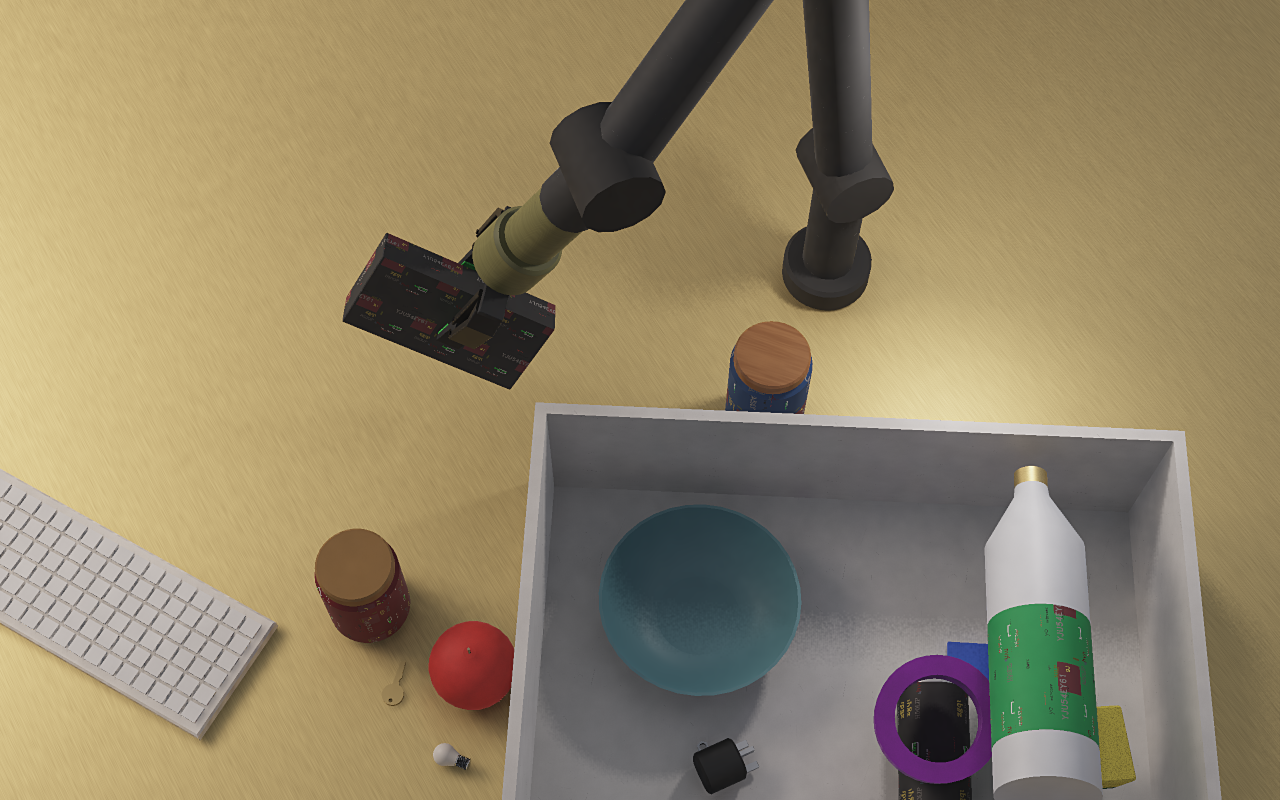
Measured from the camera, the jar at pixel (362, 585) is 1.6 m away.
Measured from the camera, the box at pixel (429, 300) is 1.6 m away.
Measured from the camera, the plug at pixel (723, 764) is 1.6 m away.
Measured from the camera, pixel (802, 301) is 1.9 m away.
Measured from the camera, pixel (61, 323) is 1.9 m away.
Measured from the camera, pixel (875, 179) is 1.7 m away.
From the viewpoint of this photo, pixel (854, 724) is 1.7 m away.
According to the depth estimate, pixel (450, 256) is 1.9 m from the camera.
